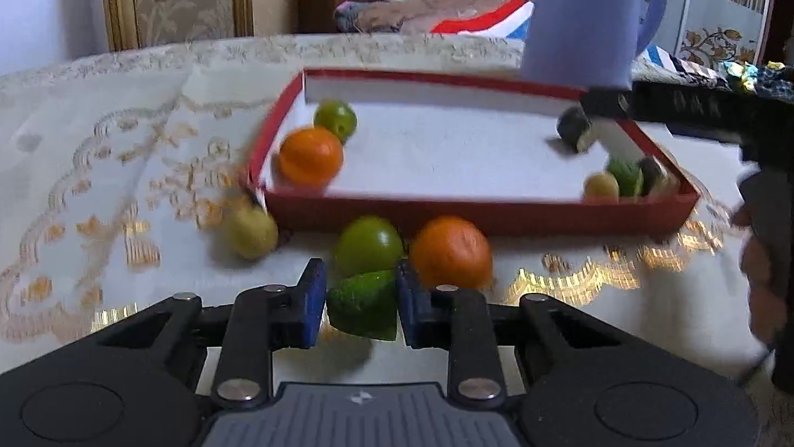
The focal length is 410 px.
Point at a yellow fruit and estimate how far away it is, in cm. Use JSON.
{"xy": [251, 234], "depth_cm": 20.9}
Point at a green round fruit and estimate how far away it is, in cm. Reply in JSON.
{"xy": [335, 118], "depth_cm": 31.1}
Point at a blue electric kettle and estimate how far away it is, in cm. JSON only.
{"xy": [591, 2], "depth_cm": 38.3}
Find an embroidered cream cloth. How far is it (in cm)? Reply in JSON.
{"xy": [89, 160], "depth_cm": 29.2}
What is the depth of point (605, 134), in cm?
36.5
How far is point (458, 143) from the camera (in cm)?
33.8
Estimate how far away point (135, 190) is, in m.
0.254
